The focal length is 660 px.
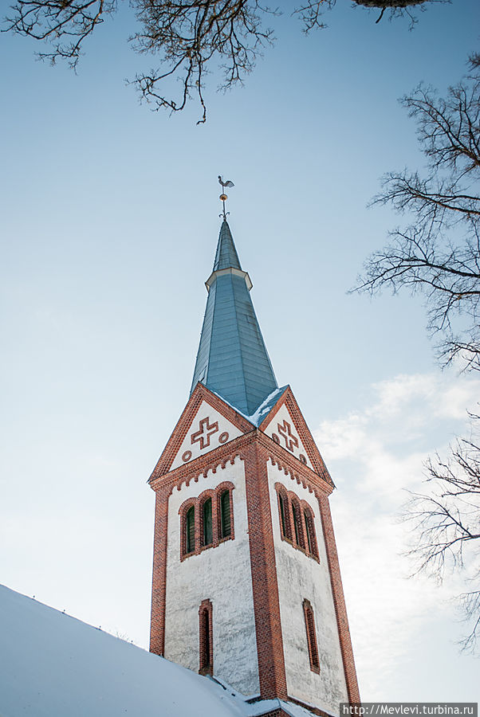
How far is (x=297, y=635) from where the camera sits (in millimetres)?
18656

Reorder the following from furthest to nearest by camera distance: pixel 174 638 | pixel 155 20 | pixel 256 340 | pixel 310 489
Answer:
1. pixel 256 340
2. pixel 310 489
3. pixel 174 638
4. pixel 155 20

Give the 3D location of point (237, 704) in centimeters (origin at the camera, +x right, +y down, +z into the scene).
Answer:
(-7, 869, 1658)

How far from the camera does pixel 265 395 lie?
25.6m

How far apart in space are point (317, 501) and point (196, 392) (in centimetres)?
622

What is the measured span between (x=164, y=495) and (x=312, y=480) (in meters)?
5.40

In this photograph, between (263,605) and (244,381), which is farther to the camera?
(244,381)

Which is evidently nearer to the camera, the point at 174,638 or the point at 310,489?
the point at 174,638

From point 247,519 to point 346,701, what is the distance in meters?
5.83

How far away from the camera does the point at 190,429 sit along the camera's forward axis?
25.0 meters

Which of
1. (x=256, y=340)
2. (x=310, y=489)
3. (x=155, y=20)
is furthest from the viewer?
(x=256, y=340)

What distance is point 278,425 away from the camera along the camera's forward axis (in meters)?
24.5

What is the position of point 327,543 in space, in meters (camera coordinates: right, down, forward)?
(3.03, 6.44, 22.95)

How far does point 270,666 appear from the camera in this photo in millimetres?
17109

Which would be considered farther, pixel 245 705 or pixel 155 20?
pixel 245 705

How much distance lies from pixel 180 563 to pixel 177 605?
4.46 ft

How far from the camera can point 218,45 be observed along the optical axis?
27.6ft

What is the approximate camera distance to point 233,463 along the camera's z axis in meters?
22.3

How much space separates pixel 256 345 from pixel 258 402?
3827 mm

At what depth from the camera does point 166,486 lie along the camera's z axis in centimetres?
2394

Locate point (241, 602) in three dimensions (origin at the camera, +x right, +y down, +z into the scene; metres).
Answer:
(0.06, 6.96, 18.83)

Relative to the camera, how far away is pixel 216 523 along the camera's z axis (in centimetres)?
2127

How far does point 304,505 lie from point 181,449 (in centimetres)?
501
